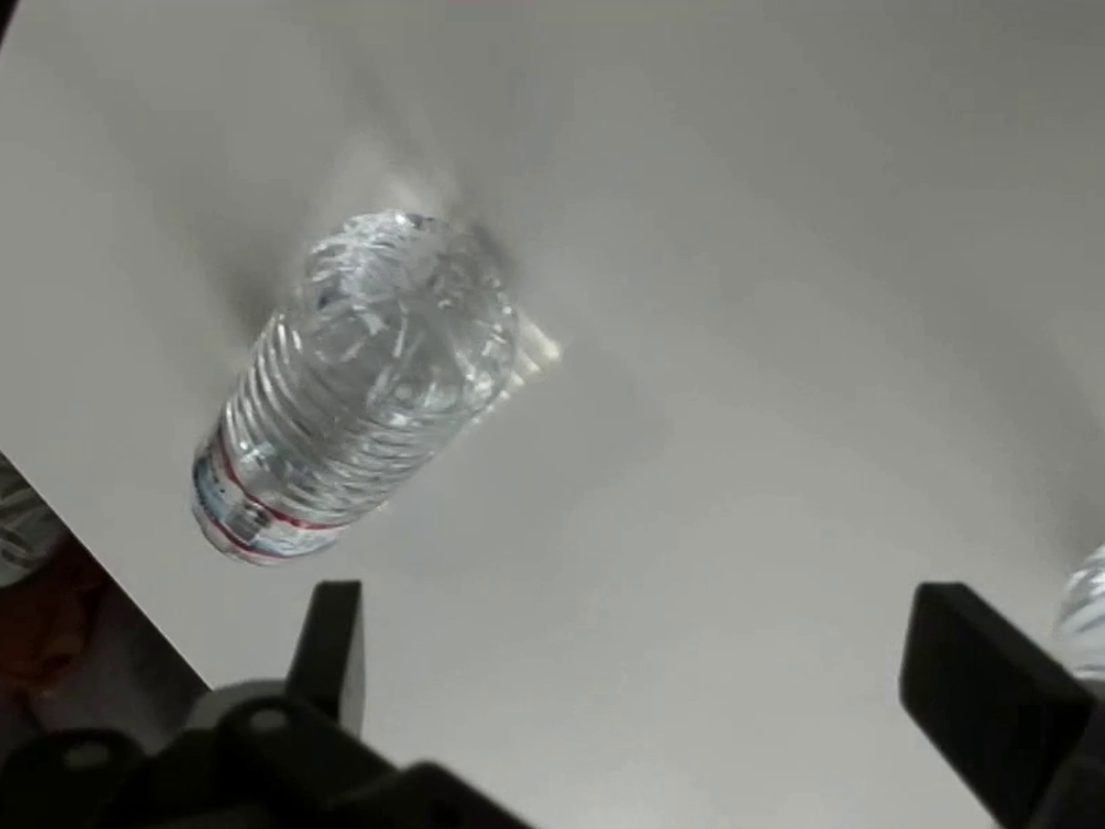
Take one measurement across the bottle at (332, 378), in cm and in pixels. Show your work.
Physical size ≈ 6.5 cm
Endpoints: (272, 313), (416, 469)
Apparent size = √((416 - 272)² + (469 - 313)²) = 212 px
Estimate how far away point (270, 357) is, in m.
0.304
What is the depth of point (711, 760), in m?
0.410
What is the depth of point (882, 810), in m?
0.369
